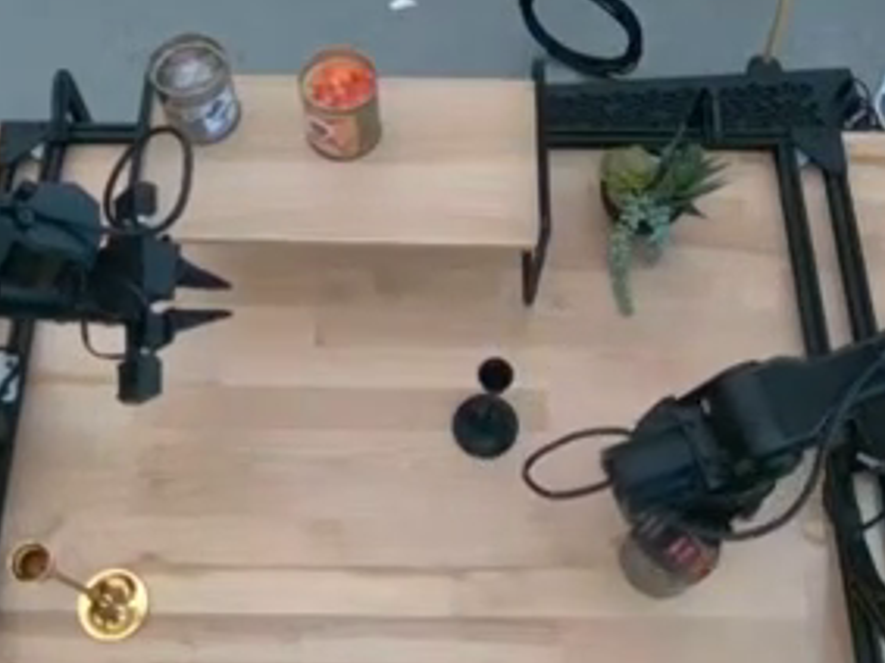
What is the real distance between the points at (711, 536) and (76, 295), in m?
0.56
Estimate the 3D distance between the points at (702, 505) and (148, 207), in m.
0.53
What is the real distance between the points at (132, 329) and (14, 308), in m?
0.10
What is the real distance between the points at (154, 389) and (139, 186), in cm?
17.1
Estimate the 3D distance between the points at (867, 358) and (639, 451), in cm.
17.9
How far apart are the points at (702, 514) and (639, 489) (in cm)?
12.8
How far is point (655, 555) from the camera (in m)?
0.84
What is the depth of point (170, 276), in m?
0.77
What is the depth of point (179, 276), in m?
0.86
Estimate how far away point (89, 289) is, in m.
0.78
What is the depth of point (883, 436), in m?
0.90
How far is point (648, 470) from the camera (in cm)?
74.8
